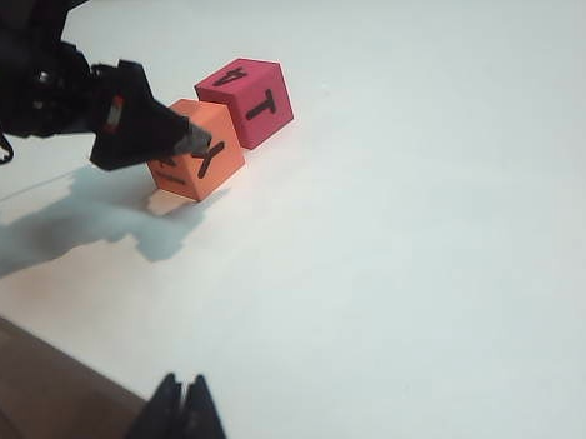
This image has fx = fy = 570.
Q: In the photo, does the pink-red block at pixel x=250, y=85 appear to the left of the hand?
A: No
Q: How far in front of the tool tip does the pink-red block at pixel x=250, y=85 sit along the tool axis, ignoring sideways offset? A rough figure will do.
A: Approximately 13 inches
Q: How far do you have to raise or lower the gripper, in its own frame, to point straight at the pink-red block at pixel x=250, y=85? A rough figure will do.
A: Down 3 inches
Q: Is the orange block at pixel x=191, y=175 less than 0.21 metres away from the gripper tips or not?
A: No
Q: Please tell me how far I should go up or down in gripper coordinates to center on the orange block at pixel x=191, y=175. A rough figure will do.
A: Down 5 inches
